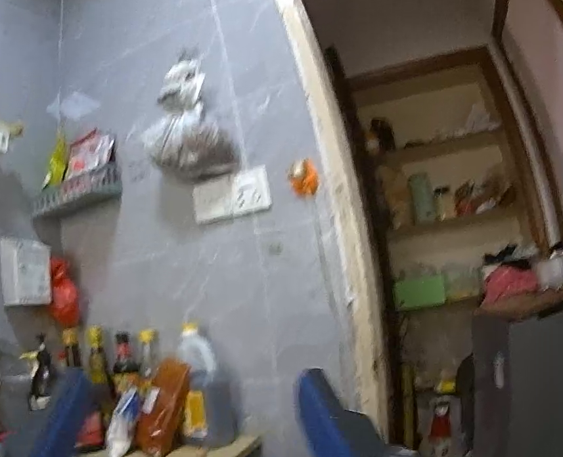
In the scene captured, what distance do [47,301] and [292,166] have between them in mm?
655

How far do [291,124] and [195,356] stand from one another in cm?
50.7

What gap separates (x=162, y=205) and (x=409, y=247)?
1437 mm

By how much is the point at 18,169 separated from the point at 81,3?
2.199 ft

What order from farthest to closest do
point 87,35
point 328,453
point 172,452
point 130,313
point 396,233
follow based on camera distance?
point 396,233, point 87,35, point 130,313, point 172,452, point 328,453

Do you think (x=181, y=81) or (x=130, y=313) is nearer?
(x=181, y=81)

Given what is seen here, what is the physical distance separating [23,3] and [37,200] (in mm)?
737

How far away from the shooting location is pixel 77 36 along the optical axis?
1.105m

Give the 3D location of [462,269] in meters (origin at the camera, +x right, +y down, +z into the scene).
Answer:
(0.916, 0.179, 1.877)

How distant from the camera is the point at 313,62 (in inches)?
32.60

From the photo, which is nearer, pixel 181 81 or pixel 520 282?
pixel 181 81

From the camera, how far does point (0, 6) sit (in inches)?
35.54

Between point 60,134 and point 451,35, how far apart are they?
194.0 centimetres

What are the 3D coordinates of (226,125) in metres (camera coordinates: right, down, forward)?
(-0.115, -0.230, 0.871)

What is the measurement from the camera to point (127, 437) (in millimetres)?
668

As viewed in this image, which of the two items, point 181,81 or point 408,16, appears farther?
point 408,16

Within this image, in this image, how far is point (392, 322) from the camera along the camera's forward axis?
1.554 m

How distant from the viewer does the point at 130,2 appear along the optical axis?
1031 millimetres

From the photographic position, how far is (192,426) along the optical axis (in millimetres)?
702

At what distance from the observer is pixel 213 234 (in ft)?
2.796

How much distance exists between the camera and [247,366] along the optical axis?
2.592ft

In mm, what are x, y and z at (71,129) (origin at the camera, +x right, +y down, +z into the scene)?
(-601, -310, 1054)

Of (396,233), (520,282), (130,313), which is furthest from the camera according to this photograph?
(396,233)
